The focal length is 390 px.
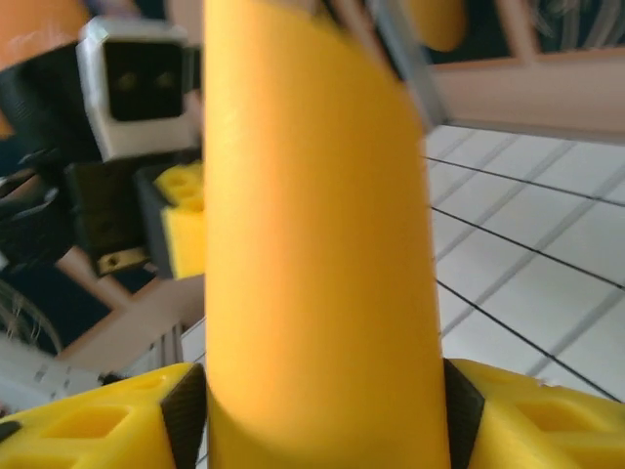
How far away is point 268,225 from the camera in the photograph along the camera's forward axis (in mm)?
73

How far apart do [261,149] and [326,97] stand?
0.64 inches

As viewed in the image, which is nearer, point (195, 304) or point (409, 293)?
point (409, 293)

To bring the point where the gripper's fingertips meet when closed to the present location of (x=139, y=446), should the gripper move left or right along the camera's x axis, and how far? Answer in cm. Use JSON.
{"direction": "left", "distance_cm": 3.0}

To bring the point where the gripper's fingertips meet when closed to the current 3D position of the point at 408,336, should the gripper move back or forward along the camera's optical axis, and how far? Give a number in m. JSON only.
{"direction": "back", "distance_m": 0.017}

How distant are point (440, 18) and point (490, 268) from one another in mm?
473

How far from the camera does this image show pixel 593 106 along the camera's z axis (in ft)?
1.786

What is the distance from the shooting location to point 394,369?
7.2cm

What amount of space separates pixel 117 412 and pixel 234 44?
7.6 centimetres

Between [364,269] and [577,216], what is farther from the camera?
[577,216]

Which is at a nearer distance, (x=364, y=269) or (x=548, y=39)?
(x=364, y=269)

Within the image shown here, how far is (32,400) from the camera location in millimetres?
415

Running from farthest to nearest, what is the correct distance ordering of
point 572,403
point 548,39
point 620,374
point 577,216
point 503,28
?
point 503,28, point 548,39, point 577,216, point 620,374, point 572,403

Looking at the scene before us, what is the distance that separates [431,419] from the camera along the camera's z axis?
0.249 feet

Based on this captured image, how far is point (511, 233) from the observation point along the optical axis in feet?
1.632

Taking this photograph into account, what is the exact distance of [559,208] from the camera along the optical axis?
0.482 metres

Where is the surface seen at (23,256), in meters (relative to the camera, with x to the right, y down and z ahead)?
(-0.212, 0.013, 0.281)

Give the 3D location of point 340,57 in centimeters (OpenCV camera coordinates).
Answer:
(0.6, -3.6, 7.7)

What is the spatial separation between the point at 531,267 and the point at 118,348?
76.7 centimetres

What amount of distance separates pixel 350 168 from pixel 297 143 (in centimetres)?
1.1

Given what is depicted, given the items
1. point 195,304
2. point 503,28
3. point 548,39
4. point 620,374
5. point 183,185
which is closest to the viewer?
point 183,185

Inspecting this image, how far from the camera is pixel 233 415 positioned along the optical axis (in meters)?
0.073

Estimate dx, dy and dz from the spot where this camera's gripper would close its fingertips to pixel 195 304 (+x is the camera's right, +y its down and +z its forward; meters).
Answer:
(-0.248, 0.104, 0.721)

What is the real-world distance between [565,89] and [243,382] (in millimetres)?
671

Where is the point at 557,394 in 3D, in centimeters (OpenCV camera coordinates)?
(4.5, 2.8, 7.0)

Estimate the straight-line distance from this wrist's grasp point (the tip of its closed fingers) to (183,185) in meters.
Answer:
0.129

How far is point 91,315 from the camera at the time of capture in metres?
0.749
